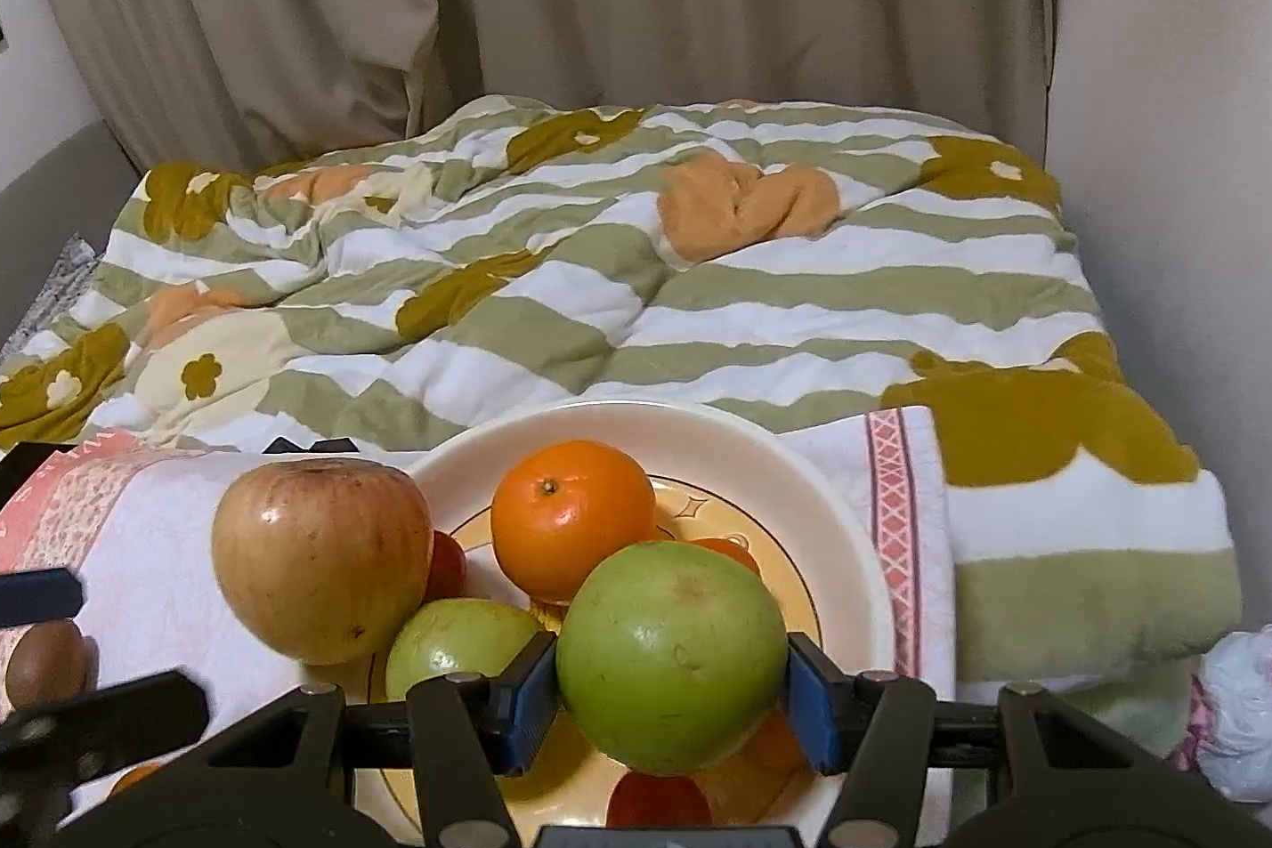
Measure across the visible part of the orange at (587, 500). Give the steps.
Real size ≈ 5.8 cm
Edges: (499, 564), (638, 464)
Size in pixels = √((638 − 499)² + (564 − 464)²) = 171 px
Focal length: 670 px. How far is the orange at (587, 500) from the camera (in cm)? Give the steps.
Distance from the camera = focal length × real size ÷ size in pixels = 670 × 5.8 ÷ 171 = 22.7 cm
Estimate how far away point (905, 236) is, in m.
0.674
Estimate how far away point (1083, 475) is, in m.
0.340
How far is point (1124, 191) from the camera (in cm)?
69.1
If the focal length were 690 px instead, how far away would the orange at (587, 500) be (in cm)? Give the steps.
Distance from the camera = focal length × real size ÷ size in pixels = 690 × 5.8 ÷ 171 = 23.4 cm
